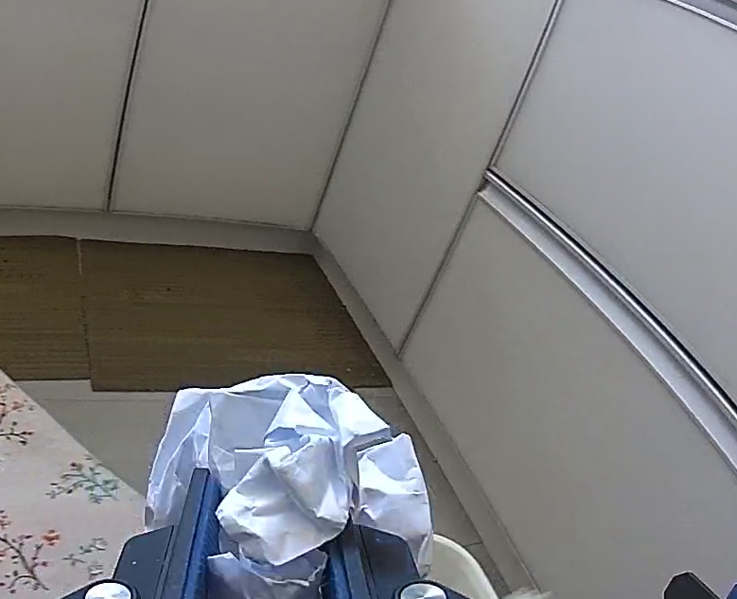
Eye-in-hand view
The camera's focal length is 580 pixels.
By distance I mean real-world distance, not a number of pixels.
Q1. Now find how far the point at column 294, row 442 is from the point at column 611, row 417.
A1. 535 millimetres

Q2. How distant is the point at column 537, row 407 from the point at column 0, row 598?
A2. 569 millimetres

Q3. Report the depth difference of the point at column 224, row 129 with respect to the point at column 537, row 407.
A3. 304 millimetres

